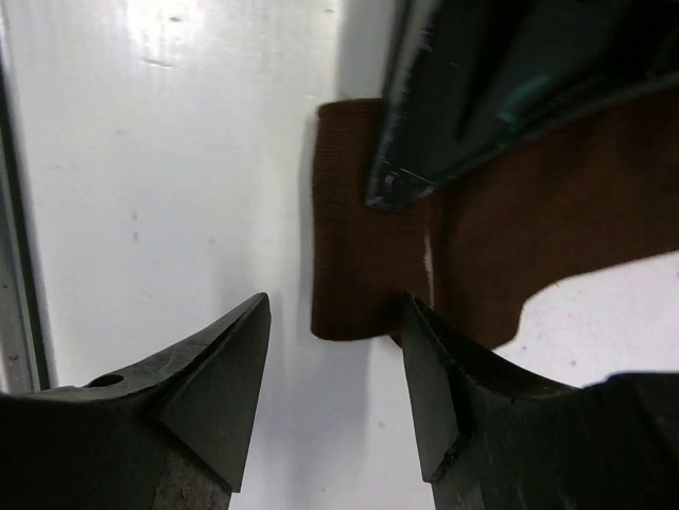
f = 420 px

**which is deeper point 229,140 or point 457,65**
Point 229,140

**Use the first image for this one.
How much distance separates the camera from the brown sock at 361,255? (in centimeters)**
15.1 cm

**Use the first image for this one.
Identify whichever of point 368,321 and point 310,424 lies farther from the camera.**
Point 310,424

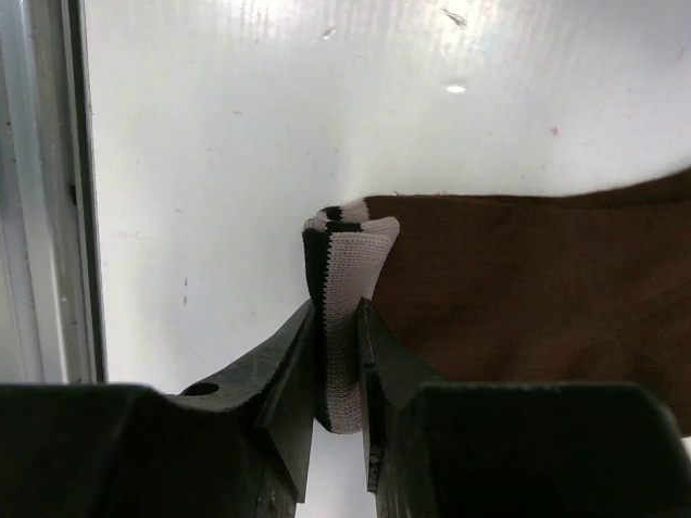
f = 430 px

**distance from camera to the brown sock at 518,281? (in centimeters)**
15.8 cm

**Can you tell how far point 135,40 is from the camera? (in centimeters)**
13.6 cm

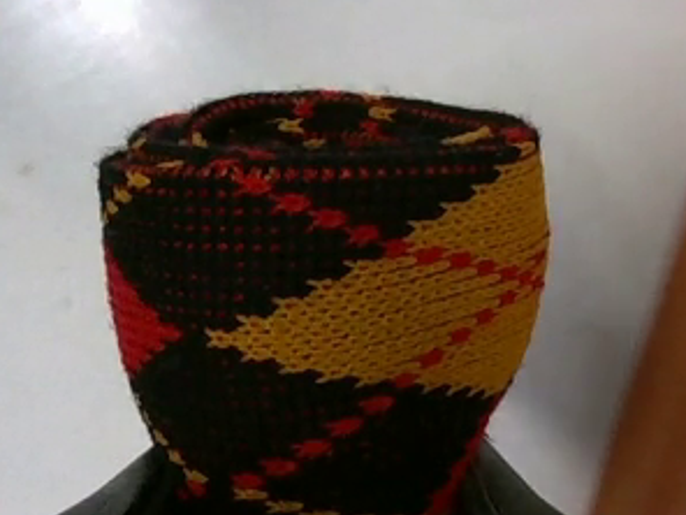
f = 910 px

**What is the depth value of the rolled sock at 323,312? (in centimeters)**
9.2 cm

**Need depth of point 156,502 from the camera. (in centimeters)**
10.6 cm

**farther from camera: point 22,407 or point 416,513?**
Point 22,407

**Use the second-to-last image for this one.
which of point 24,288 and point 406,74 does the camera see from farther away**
Point 24,288

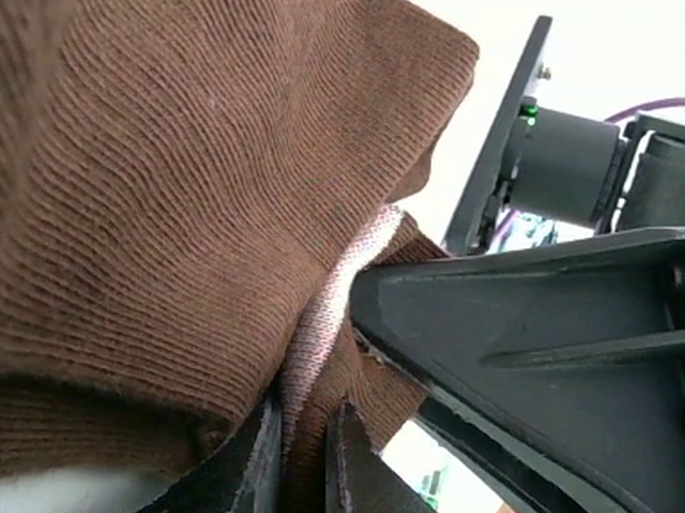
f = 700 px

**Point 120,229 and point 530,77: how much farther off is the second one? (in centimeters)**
33.5 cm

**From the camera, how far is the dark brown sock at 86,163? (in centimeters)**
8.6 cm

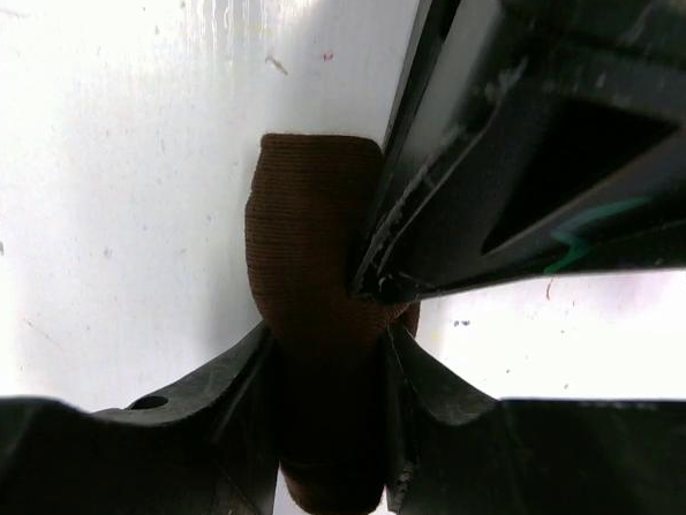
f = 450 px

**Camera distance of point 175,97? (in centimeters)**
12.5 cm

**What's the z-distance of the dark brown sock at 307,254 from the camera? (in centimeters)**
11.7 cm

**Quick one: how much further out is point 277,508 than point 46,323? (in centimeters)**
4.2 cm

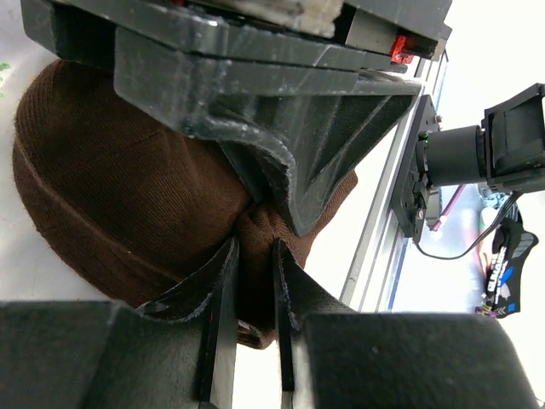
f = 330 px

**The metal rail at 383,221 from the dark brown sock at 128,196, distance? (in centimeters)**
24.9 cm

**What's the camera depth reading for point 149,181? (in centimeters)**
11.6 cm

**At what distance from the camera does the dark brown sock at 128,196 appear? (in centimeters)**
11.1 cm

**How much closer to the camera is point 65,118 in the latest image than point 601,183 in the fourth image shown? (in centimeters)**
29.8 cm

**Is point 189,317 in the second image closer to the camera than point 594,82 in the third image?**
Yes

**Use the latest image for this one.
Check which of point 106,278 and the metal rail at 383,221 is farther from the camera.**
The metal rail at 383,221

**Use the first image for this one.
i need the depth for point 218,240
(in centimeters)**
15.9 cm

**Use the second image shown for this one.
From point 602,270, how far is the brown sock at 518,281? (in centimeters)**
3.2 cm

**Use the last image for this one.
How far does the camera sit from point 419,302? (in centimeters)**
37.3 cm

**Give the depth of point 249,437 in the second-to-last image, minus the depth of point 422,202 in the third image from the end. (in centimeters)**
-19.5 cm

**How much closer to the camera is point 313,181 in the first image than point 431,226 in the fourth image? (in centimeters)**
17.9 cm

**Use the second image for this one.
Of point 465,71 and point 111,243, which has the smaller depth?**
Point 465,71

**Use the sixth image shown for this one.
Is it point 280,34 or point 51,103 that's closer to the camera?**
Point 280,34

